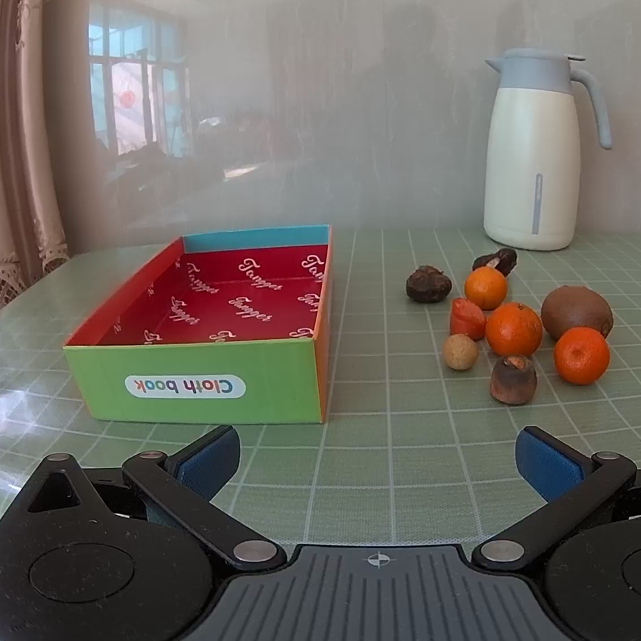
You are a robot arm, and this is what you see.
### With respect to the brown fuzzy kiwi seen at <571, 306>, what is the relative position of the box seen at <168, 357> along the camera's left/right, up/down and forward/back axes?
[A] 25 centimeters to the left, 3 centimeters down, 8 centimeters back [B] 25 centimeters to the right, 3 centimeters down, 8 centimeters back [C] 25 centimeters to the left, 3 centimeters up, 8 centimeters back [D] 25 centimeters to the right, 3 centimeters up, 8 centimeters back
A

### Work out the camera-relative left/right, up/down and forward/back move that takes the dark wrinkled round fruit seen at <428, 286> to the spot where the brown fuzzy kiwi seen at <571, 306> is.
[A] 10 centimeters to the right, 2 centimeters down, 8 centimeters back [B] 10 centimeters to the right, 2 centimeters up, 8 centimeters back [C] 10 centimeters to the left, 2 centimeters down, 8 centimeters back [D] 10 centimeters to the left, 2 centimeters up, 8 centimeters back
A

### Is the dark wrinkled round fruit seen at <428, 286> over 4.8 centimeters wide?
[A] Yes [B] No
B

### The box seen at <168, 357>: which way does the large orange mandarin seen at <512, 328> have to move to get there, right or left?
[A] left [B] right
A

